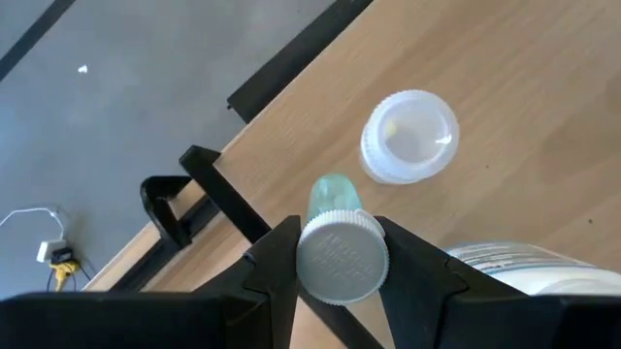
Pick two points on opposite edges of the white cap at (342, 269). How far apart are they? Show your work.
True size ~ 2.7 cm
Opposite edges: (342, 209), (342, 304)
Size in pixels = 304 - 209 = 95 px
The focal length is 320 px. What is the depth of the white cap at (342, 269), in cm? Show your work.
Depth = focal length * true size / size in pixels = 320 * 2.7 / 95 = 9.1 cm
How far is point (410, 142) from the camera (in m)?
0.108
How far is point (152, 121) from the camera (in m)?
1.249
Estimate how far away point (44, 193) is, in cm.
130.1
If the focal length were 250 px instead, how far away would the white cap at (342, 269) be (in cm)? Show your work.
Depth = focal length * true size / size in pixels = 250 * 2.7 / 95 = 7.1 cm
